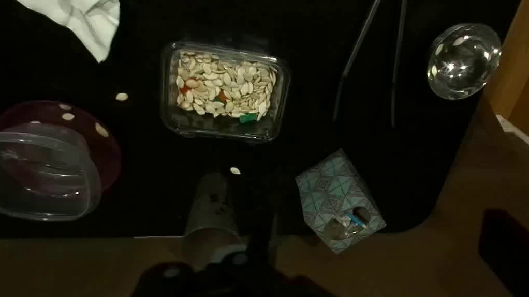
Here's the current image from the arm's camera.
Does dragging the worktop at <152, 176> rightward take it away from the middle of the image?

No

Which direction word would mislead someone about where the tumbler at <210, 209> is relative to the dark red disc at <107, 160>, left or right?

Left

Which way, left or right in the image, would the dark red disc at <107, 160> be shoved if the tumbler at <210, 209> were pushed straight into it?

Left

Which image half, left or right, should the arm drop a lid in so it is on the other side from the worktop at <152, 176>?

Right

